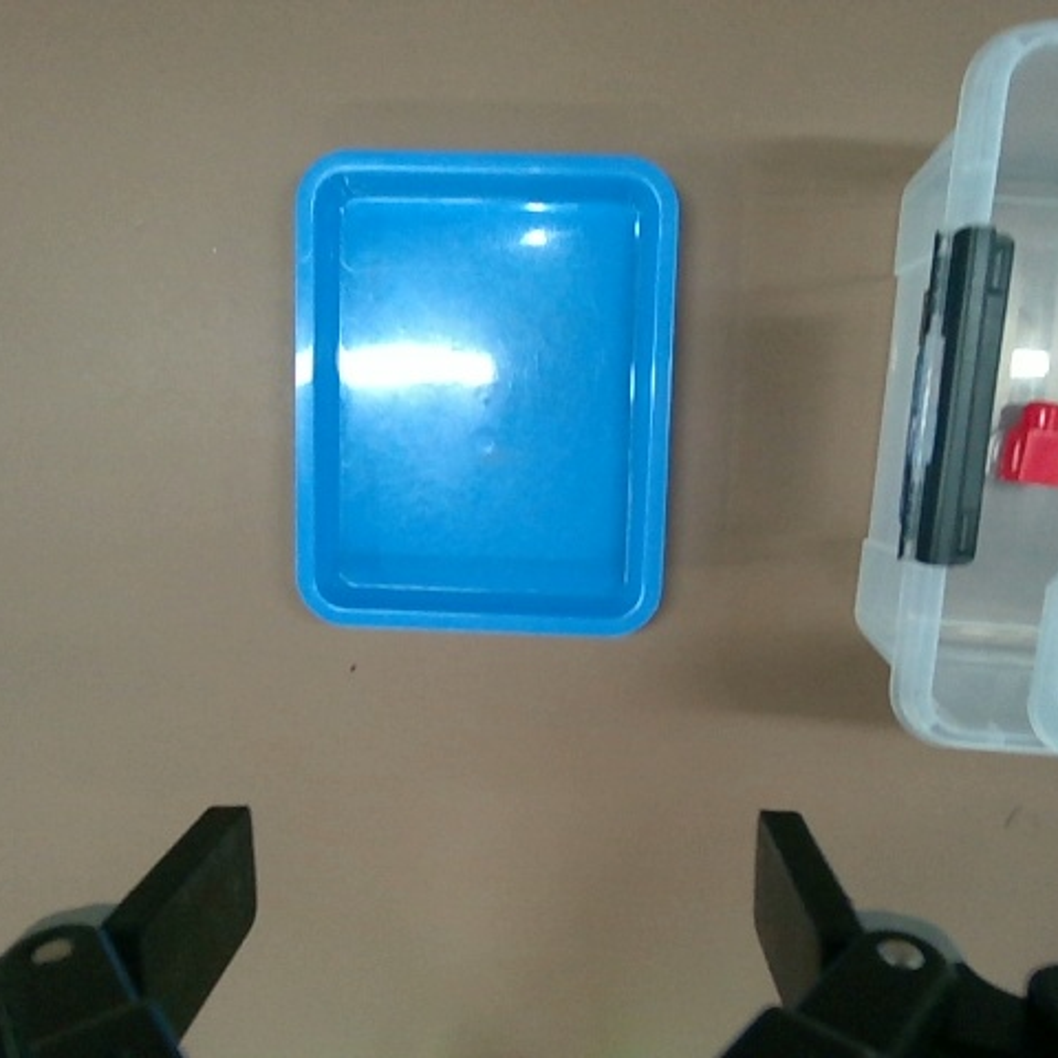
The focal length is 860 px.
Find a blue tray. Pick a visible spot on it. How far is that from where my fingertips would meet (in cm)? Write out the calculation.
Where the fingertips would meet: pixel (504, 861), depth ≈ 16.4 cm
Blue tray: pixel (486, 296), depth ≈ 61.5 cm
Forward = object depth − fingertip depth = 61.5 − 16.4 = 45.1 cm
Right of the fingertips ≈ -4.1 cm
Down from the fingertips ≈ -23.7 cm
Straight-line distance = √(forward² + right² + down²) = √(45.1² + (-4.1)² + (-23.7)²) = 51.1 cm
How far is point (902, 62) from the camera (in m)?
0.588
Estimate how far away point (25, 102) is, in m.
0.607
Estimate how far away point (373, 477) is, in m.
0.634
